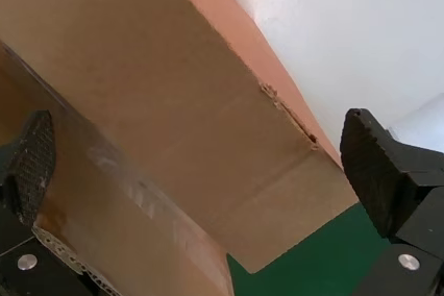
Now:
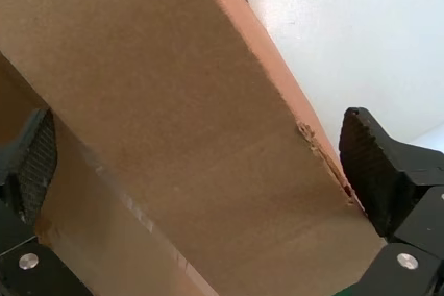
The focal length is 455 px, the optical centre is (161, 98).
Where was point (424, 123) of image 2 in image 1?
[414, 104]
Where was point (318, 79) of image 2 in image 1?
[307, 68]
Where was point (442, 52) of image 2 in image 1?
[424, 35]
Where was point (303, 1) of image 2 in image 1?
out of view
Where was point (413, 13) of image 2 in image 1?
out of view
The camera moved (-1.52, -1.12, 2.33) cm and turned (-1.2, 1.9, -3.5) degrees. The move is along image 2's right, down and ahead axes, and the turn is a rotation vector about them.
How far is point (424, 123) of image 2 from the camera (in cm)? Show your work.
Match in image 1: (414, 104)
Lens distortion: small
With the camera's turn undone = (414, 104) rotated by (1.2, -1.9, 3.5) degrees = (394, 109)
Disparity in x = 394 - 424 = -30 px
Pixels from centre = 394 - 161 = 233 px
Depth = (focal length · move right - pixels from centre · move ahead) / disparity = (455 · (-1.52) - 233 · 2.33) / (-30) = (-691.6 - 542.89) / (-30) = -1234.49 / (-30) = 41.1 cm
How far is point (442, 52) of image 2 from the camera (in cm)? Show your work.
Match in image 1: (424, 35)
Lens distortion: small
With the camera's turn undone = (424, 35) rotated by (1.2, -1.9, 3.5) degrees = (408, 42)
Disparity in x = 408 - 442 = -34 px
Pixels from centre = 408 - 161 = 247 px
Depth = (focal length · move right - pixels from centre · move ahead) / disparity = (455 · (-1.52) - 247 · 2.33) / (-34) = (-691.6 - 575.51) / (-34) = -1267.11 / (-34) = 37.3 cm
